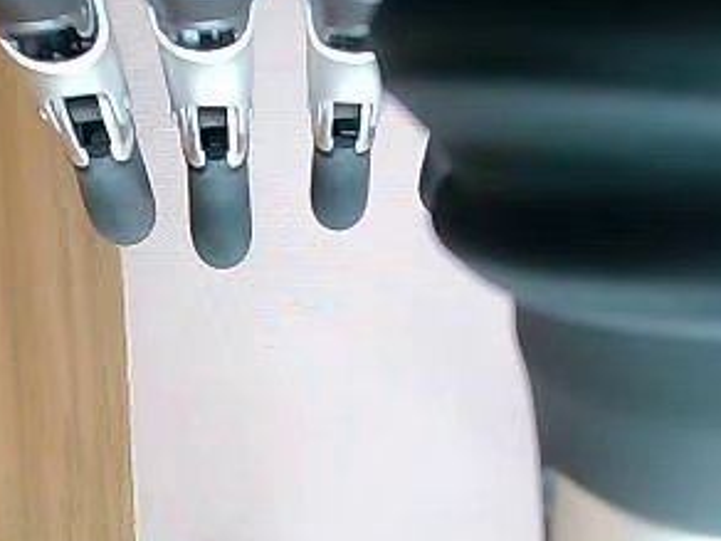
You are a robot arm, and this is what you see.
Under 1.4 in from the camera, the point at (554,275)?
a. Yes b. No
b.
Under 9.6 in from the camera, the point at (211,164)?
a. No b. Yes
b.
Under 1 in from the camera, the point at (717,354)?
a. Yes b. No
b.
Under 4 in from the camera, the point at (660,72)?
a. Yes b. No
a.
Under 2.5 in from the camera, the point at (230,149)?
a. No b. Yes
a.
Under 1 in from the camera, the point at (695,67)?
a. No b. Yes
a.
